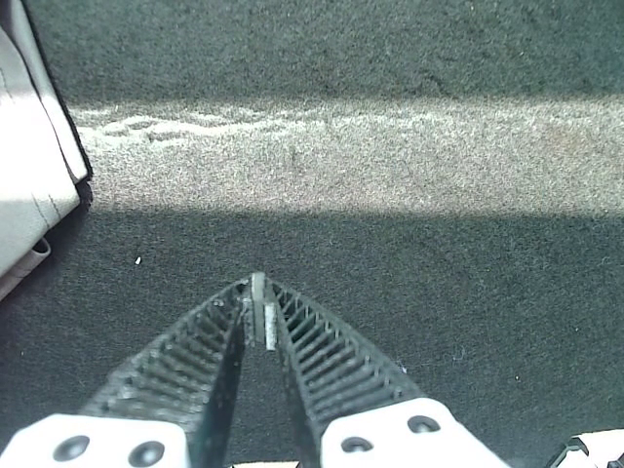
As for the surface at <519, 447> and the counter at pixel <390, 146>, the farther away is the surface at <519, 447>.
The camera's distance to the surface at <252, 195> comes out to 21.8 centimeters.
Looking through the camera, the surface at <542, 321> is about 24.5 centimeters away.
Along the camera's viewing axis, the surface at <264, 397> is 24.7 centimeters out.
The camera's distance to the surface at <296, 279> comes out to 23.1 centimeters.
In this image, the depth of the surface at <51, 438> is roughly 7.2 centimeters.
The distance separating the surface at <519, 447> and the counter at pixel <390, 146> is roughly 20.0 centimeters.
